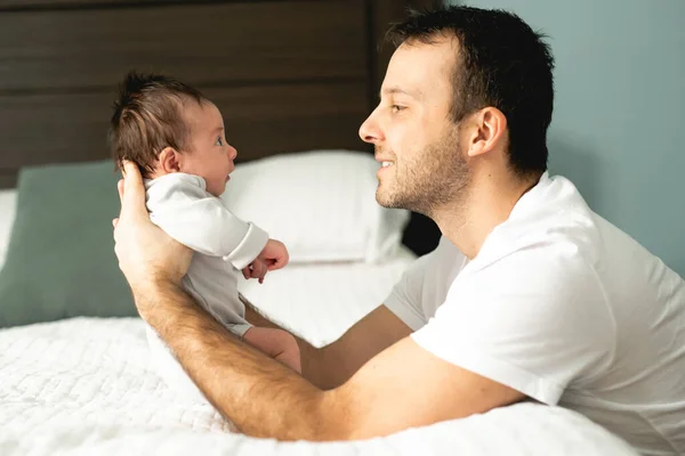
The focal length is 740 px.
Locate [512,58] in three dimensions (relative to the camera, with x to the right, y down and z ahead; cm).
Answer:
(28, -28, 123)

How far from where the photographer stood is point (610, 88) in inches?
72.7

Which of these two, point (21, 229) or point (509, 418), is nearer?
point (509, 418)

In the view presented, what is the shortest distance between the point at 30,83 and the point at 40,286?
1.09 meters

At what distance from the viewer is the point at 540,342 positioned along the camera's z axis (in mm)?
942

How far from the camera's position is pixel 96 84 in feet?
8.99

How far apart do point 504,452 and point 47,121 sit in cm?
238

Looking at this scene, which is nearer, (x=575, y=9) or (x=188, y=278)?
(x=188, y=278)

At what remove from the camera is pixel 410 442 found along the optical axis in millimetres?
865

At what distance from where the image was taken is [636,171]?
1812 mm

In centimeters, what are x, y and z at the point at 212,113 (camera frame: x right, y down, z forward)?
(-23, -20, 130)

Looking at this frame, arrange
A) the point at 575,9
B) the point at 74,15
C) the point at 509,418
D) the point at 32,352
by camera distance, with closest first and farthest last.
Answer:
the point at 509,418, the point at 32,352, the point at 575,9, the point at 74,15

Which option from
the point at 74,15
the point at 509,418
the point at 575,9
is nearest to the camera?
the point at 509,418

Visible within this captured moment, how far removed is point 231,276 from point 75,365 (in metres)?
0.43

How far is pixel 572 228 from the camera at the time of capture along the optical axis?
1042 millimetres

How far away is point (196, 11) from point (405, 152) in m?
1.70

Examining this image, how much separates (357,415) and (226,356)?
0.22 meters

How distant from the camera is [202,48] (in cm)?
274

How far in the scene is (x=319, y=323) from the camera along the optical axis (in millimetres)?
1820

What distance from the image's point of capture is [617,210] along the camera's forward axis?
6.23 feet

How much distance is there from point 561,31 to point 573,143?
31cm

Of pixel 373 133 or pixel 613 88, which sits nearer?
pixel 373 133

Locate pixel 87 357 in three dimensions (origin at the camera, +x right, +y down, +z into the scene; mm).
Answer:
(-540, 274, 1562)
